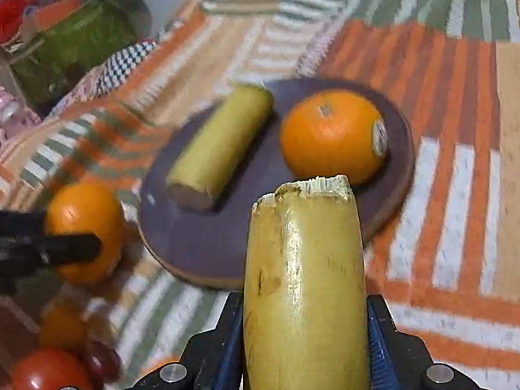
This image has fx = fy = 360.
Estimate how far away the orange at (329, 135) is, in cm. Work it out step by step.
Actual size ≈ 6.2 cm
Endpoints: (280, 130), (386, 142)
Apparent size = √((386 − 280)² + (142 − 130)²) = 107 px
Depth = focal length × actual size / apparent size = 360 × 6.2 / 107 = 20.9 cm
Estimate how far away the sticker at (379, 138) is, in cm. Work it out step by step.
Actual size ≈ 2.2 cm
Endpoints: (379, 118), (379, 157)
Apparent size = 157 − 118 = 39 px
Depth = focal length × actual size / apparent size = 360 × 2.2 / 39 = 20.3 cm
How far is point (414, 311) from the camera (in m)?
0.164
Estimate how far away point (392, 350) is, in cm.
8.7
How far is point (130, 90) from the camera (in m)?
0.332
